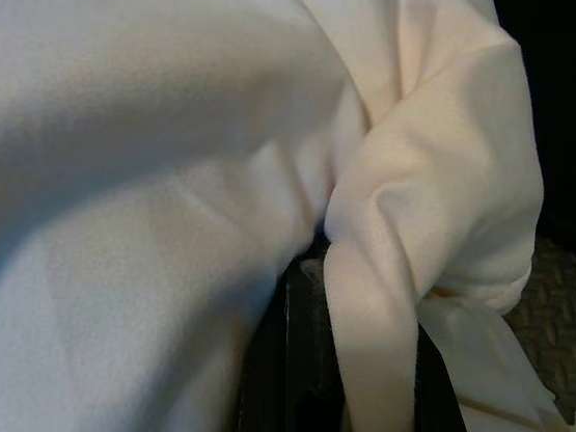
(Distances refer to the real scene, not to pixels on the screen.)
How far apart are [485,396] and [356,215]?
0.057 m

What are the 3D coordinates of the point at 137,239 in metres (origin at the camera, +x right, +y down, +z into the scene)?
(-0.023, 0.003, 0.063)

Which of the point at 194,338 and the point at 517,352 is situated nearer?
the point at 194,338

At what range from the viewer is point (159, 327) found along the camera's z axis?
0.062m

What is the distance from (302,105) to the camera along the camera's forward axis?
0.092 m

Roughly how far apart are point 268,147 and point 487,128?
0.161 ft

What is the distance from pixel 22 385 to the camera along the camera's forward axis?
0.203 feet

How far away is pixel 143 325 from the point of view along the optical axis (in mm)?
61

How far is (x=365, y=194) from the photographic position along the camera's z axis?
0.079m

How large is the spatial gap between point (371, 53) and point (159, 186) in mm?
66

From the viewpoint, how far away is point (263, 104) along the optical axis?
84 mm

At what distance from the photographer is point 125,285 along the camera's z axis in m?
0.061

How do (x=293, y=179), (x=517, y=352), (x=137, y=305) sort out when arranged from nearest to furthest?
1. (x=137, y=305)
2. (x=293, y=179)
3. (x=517, y=352)

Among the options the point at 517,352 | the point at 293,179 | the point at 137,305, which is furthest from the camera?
the point at 517,352

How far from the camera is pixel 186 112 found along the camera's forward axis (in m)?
0.072

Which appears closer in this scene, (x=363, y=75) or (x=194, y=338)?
(x=194, y=338)

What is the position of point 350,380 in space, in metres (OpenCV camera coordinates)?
(0.009, 0.025, 0.064)

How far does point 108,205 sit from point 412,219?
0.051 meters

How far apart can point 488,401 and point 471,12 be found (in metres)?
0.096

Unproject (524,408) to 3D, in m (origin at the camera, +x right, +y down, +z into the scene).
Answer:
(0.060, 0.049, 0.106)

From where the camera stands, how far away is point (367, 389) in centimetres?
6.3

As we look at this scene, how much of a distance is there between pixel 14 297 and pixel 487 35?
0.114 metres

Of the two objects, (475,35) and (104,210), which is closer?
(104,210)
